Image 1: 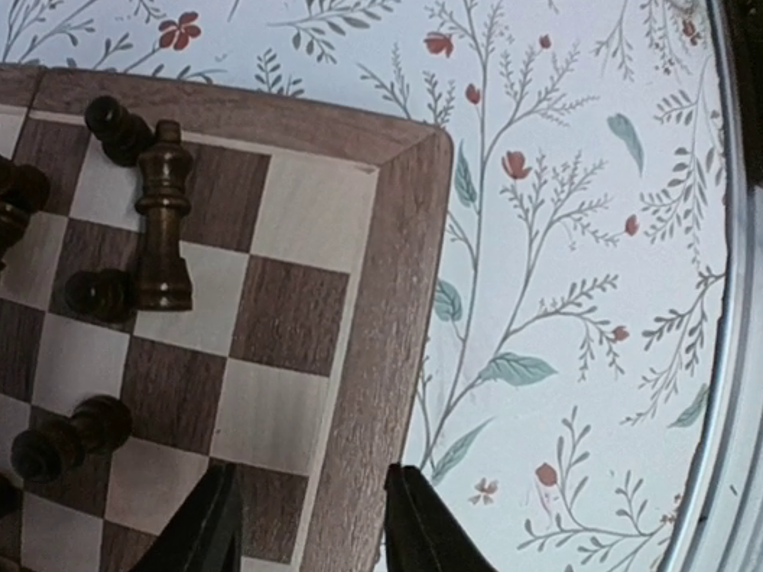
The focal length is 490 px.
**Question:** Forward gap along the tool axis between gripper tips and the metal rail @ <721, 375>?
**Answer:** 5.6 centimetres

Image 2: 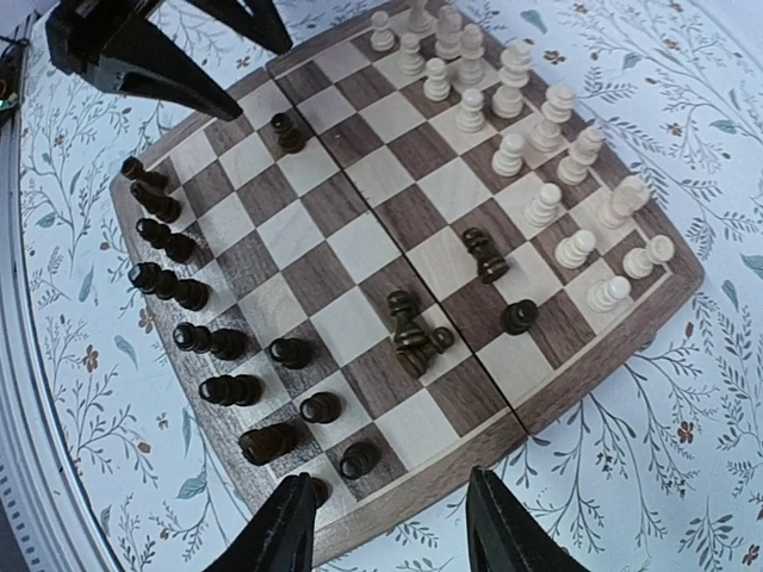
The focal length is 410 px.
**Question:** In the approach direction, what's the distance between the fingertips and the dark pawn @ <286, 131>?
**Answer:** 16.5 centimetres

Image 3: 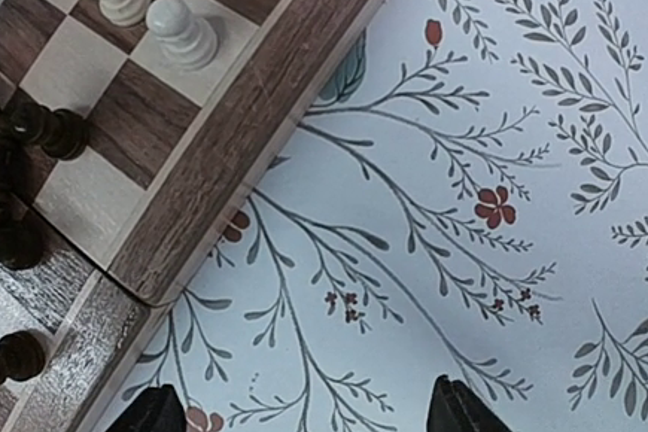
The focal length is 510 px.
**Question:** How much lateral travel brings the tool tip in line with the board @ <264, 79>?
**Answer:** 1.0 centimetres to the left

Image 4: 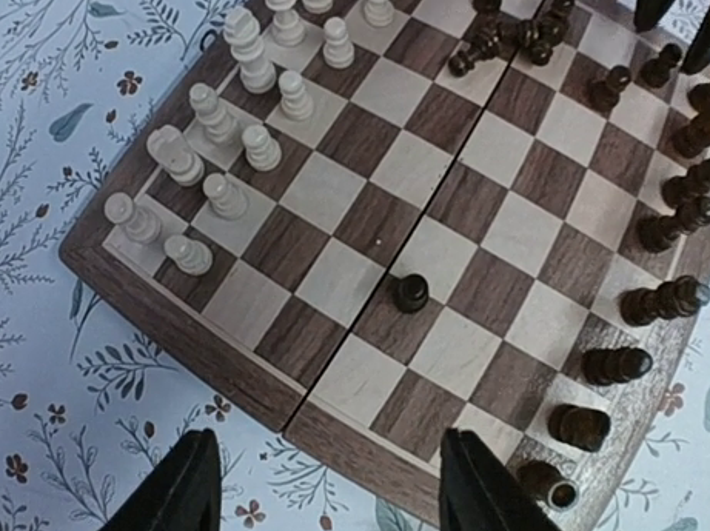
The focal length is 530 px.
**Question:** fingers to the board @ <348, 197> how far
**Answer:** 15.1 centimetres

